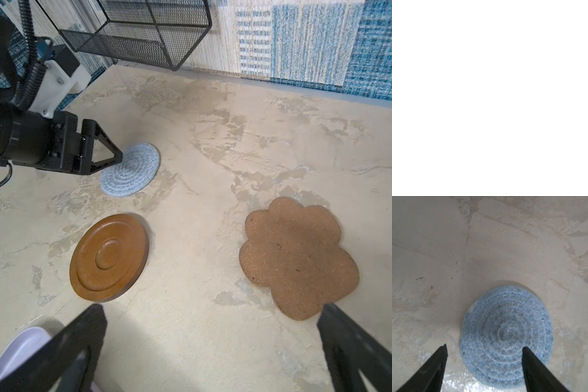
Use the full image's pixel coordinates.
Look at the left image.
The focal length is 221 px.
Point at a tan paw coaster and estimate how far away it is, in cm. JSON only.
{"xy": [296, 253], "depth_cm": 24.3}
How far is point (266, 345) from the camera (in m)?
0.212
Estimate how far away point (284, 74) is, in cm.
42.2
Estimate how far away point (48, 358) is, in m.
0.065
